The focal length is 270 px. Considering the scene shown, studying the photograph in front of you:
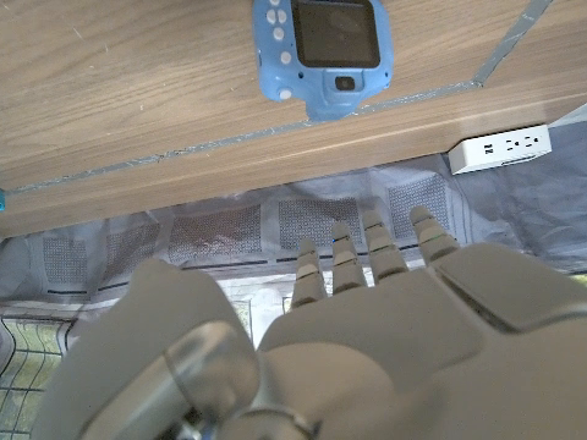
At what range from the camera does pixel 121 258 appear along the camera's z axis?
2.156 ft

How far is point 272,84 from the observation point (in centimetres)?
15.1

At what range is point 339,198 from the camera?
1.917 feet

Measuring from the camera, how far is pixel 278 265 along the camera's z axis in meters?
0.547

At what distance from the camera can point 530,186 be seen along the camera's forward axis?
49.1 cm

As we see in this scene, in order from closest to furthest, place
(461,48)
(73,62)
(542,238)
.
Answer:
(73,62) < (461,48) < (542,238)

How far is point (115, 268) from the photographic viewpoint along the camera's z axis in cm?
66.0

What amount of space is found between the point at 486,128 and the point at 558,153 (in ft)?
0.600

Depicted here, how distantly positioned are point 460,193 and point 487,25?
1.206 ft

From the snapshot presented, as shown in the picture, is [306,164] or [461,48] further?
[306,164]

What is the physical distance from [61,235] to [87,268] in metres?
0.103

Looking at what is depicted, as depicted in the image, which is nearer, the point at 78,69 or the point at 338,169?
the point at 78,69

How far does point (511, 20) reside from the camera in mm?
196

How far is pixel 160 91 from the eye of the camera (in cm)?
22.6

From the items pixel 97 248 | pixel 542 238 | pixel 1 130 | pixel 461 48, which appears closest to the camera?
pixel 461 48

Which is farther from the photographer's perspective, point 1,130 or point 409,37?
point 1,130

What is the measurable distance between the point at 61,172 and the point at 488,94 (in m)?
0.535

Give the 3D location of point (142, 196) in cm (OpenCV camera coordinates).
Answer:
(-28.2, -4.1, 53.1)

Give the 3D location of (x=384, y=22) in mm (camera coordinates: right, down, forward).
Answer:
(54, -107, 160)

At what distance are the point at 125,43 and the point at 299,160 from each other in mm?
298

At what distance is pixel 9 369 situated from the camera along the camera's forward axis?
67.6 cm

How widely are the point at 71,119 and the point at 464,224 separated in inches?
22.68

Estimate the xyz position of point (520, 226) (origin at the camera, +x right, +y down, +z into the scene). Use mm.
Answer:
(418, 12, 475)
